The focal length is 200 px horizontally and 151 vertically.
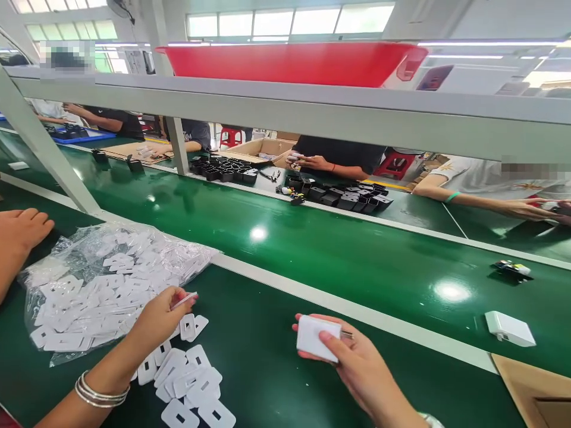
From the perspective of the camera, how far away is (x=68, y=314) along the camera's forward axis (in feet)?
0.93

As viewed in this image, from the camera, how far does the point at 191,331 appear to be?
324 millimetres

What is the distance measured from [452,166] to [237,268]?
1223 mm

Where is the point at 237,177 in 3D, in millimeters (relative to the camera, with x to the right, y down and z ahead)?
(-220, -223, 879)

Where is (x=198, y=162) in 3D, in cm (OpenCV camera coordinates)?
(-43.0, -33.8, 91.4)

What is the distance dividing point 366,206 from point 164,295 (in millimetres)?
742

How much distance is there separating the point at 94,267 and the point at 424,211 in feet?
3.87

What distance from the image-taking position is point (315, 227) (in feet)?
2.25

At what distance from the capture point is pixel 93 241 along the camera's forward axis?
431mm

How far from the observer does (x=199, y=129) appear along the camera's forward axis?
3.812 ft

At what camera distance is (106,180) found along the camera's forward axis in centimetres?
169.4

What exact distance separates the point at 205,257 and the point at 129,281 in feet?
0.54

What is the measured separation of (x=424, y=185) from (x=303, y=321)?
1.11 meters

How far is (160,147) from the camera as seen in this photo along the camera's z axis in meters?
0.87

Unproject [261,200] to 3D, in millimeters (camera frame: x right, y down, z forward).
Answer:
(-106, -75, 836)

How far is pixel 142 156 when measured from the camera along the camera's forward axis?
0.84m

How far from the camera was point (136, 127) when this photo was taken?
4.860 ft
